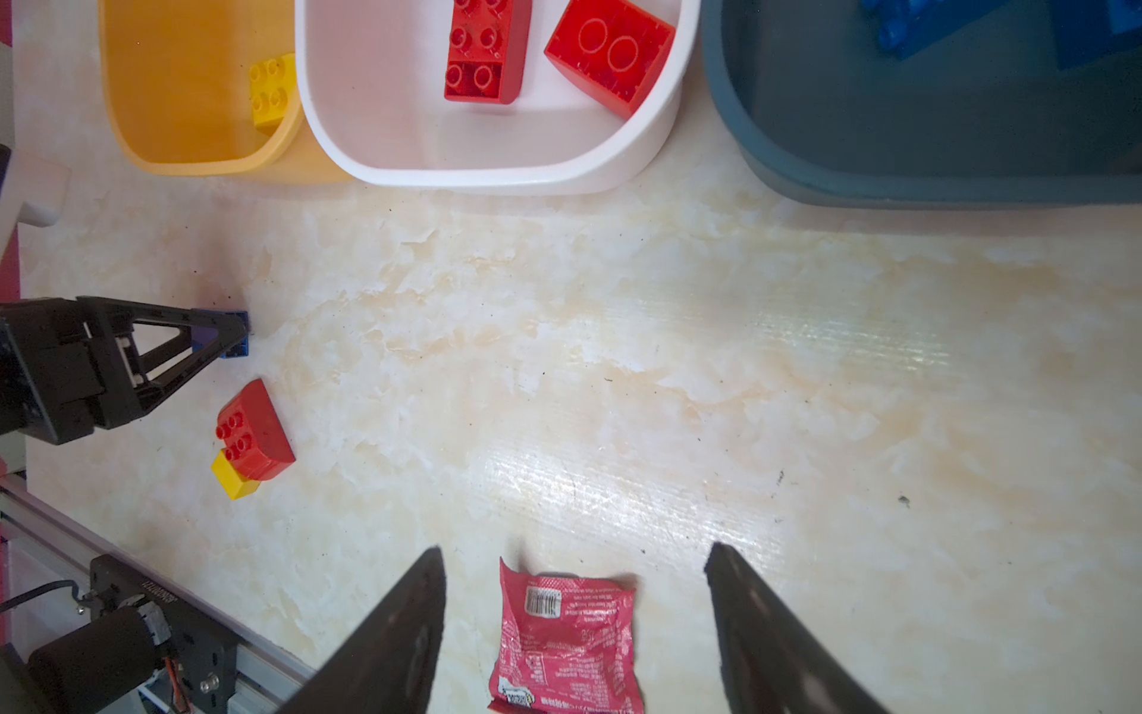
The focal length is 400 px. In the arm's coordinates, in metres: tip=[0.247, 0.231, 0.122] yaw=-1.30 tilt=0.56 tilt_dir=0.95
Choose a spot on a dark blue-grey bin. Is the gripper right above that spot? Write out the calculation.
Dark blue-grey bin: at (965, 125)
Where the gripper would land: (654, 440)
Offset right in the picture ≈ 0.114 m
Offset up in the picture ≈ 0.121 m
Picture right, in the arm's axes = (cos(yaw), sin(yaw)) = (cos(-1.30), sin(-1.30)) = (0.267, -0.964)
Picture up, in the arm's axes = (-sin(yaw), cos(yaw)) = (0.964, 0.267)
Move = offset right × picture right + offset up × picture up = 0.114 × (0.267, -0.964) + 0.121 × (0.964, 0.267) = (0.147, -0.078) m
Target = tip + move = (0.247, 0.231) + (0.147, -0.078) = (0.394, 0.153) m
Distance to move = √(0.147² + (-0.078)²) = 0.166 m
Lined up (within 0.02 m)? 0.166 ≥ 0.02, so no
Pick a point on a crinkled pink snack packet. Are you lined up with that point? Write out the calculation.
Crinkled pink snack packet: at (565, 667)
Where the gripper would land: (654, 440)
Offset right in the picture ≈ -0.041 m
Offset up in the picture ≈ -0.105 m
Picture right, in the arm's axes = (cos(yaw), sin(yaw)) = (cos(-1.30), sin(-1.30)) = (0.267, -0.964)
Picture up, in the arm's axes = (-sin(yaw), cos(yaw)) = (0.964, 0.267)
Move = offset right × picture right + offset up × picture up = -0.041 × (0.267, -0.964) + (-0.105) × (0.964, 0.267) = (-0.112, 0.011) m
Target = tip + move = (0.247, 0.231) + (-0.112, 0.011) = (0.135, 0.242) m
Distance to move = √((-0.112)² + 0.011²) = 0.113 m
Lined up (within 0.02 m)? 0.113 ≥ 0.02, so no
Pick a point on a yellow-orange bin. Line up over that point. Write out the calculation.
Yellow-orange bin: at (184, 53)
Where the gripper would land: (654, 440)
Offset right in the picture ≈ -0.284 m
Offset up in the picture ≈ 0.213 m
Picture right, in the arm's axes = (cos(yaw), sin(yaw)) = (cos(-1.30), sin(-1.30)) = (0.267, -0.964)
Picture up, in the arm's axes = (-sin(yaw), cos(yaw)) = (0.964, 0.267)
Move = offset right × picture right + offset up × picture up = -0.284 × (0.267, -0.964) + 0.213 × (0.964, 0.267) = (0.130, 0.331) m
Target = tip + move = (0.247, 0.231) + (0.130, 0.331) = (0.377, 0.562) m
Distance to move = √(0.130² + 0.331²) = 0.356 m
Lined up to begin with (within 0.02 m)? 0.356 ≥ 0.02, so no
